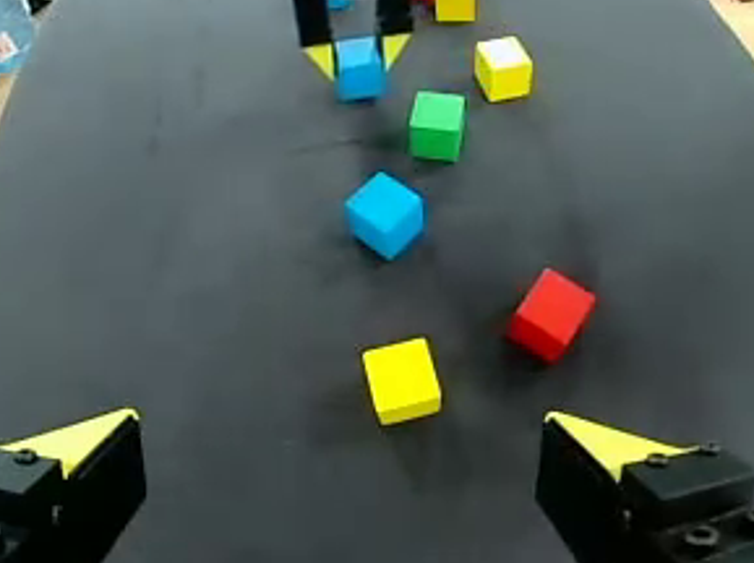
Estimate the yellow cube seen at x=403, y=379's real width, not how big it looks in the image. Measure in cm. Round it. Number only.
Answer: 3
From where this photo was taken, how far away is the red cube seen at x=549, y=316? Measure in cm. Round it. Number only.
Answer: 25
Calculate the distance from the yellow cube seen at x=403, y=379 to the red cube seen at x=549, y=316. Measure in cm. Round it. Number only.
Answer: 8
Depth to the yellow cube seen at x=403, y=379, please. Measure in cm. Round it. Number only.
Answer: 24
